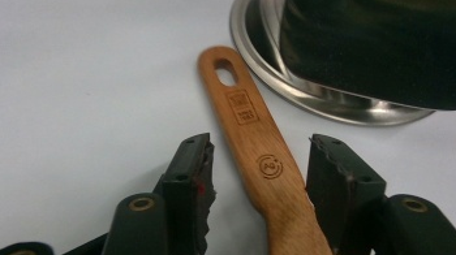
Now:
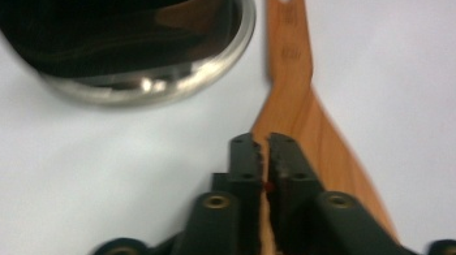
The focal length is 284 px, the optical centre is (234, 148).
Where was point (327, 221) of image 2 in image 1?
on the gripper
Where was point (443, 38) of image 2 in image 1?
out of view
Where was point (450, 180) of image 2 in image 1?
out of view
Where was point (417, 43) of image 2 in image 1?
out of view
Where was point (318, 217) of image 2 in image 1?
on the gripper
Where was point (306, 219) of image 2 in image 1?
on the gripper
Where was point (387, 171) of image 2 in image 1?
out of view
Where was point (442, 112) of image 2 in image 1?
out of view
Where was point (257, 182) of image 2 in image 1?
on the gripper
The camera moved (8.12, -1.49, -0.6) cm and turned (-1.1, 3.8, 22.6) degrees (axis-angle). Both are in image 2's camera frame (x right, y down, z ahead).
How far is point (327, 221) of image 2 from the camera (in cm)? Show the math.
Same point in image 1: it moves with the camera, so can't triangulate
Depth by eye ≈ 6.4 cm
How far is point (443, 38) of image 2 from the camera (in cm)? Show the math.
Same point in image 1: out of view, so can't triangulate
Depth by eye ≈ 17.5 cm
